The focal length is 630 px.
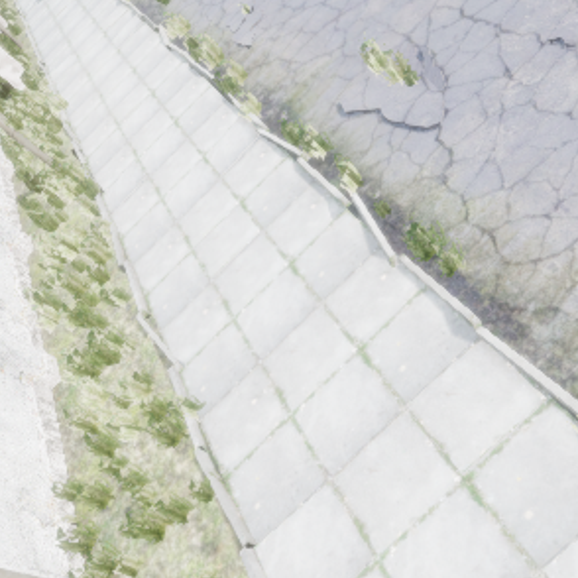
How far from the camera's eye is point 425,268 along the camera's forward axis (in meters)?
6.60

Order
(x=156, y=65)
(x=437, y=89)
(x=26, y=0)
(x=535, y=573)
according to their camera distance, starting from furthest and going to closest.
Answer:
1. (x=26, y=0)
2. (x=156, y=65)
3. (x=437, y=89)
4. (x=535, y=573)

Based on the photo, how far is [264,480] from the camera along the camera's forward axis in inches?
250

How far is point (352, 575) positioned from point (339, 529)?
45cm

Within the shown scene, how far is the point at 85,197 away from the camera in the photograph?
44.9ft

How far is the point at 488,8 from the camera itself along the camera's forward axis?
859cm

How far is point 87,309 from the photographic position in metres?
10.6

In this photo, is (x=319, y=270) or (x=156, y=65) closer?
(x=319, y=270)

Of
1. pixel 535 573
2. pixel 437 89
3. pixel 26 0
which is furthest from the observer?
pixel 26 0

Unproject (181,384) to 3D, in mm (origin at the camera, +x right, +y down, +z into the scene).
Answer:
(-1265, 1228, 8089)

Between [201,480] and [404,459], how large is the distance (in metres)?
2.55

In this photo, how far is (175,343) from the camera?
8.77 metres

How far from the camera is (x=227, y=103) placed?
1206 cm

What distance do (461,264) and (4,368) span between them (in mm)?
6810

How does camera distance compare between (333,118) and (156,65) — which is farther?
(156,65)

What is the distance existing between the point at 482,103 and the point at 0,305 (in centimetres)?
821

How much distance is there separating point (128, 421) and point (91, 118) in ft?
32.9

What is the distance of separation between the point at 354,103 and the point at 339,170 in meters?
1.29

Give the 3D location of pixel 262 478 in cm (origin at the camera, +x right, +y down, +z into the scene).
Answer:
(-24, 196, 638)

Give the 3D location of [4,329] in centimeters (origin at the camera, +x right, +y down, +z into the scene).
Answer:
(-425, 72, 1068)

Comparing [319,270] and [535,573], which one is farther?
[319,270]

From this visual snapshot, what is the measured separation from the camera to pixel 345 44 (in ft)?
34.6

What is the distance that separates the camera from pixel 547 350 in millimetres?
5093
